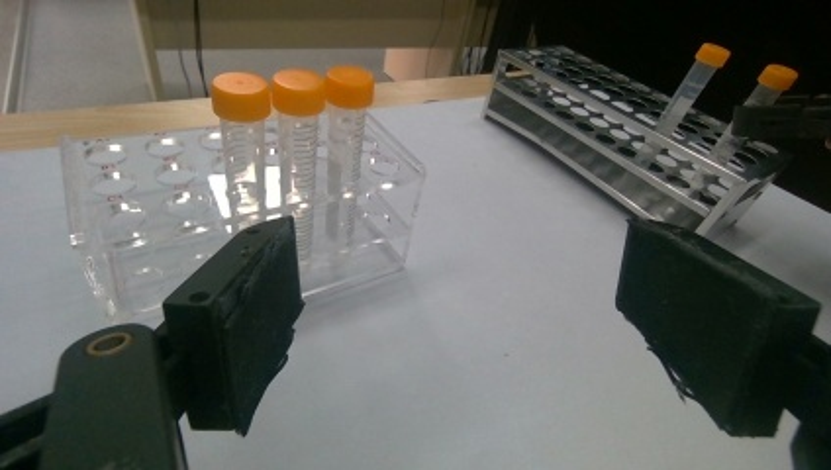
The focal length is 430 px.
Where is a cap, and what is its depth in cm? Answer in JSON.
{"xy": [240, 102], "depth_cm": 15.3}
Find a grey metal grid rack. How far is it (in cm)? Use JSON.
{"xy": [596, 100], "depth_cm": 35.7}
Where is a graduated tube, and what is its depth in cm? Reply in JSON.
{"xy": [298, 98], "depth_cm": 16.4}
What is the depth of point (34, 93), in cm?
160.3
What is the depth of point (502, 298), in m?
0.27
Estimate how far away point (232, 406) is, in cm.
6.7
